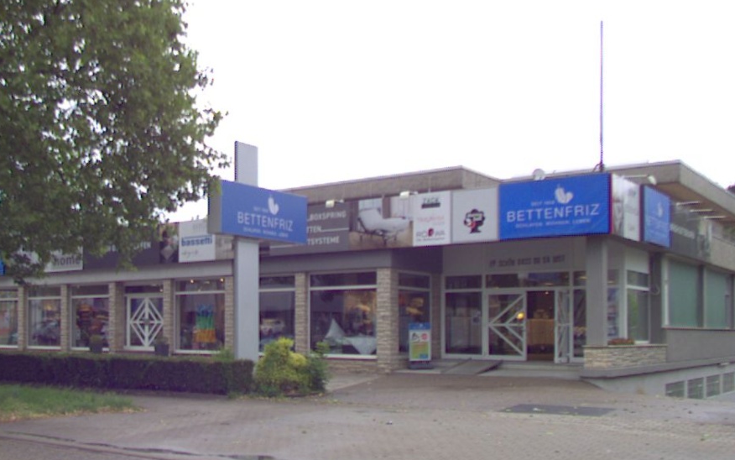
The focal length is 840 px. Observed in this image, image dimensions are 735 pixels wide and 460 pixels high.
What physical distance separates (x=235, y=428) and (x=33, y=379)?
9996mm

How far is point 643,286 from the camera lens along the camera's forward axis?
28297mm

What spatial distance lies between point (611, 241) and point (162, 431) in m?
14.4

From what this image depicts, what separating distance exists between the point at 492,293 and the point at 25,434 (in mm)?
17621

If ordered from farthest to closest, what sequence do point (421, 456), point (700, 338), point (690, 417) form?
1. point (700, 338)
2. point (690, 417)
3. point (421, 456)

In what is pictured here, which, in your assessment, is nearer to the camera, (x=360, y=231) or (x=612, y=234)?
(x=612, y=234)

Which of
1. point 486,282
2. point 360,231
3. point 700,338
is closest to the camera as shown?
point 360,231

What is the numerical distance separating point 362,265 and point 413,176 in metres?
14.0

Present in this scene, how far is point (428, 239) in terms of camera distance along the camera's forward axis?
24876 millimetres

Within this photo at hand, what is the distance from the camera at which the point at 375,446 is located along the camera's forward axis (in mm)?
11807

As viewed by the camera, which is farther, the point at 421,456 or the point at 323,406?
the point at 323,406

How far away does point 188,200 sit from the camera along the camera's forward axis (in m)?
18.2

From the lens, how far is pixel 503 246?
90.8 feet

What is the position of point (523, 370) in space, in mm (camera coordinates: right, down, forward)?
(4424, 4021, 25613)

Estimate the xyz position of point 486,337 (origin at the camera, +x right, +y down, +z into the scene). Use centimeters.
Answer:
(364, 333, 2763)

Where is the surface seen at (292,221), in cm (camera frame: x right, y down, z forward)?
(-192, -22, 2150)

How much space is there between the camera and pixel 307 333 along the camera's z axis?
88.8 feet

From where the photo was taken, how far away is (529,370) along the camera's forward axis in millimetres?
25483

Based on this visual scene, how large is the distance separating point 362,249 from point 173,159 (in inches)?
391

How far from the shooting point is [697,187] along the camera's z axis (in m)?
41.4

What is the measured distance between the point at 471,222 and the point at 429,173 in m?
15.1

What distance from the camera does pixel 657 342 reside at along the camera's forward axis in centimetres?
2782

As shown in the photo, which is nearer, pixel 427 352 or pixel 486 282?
pixel 427 352
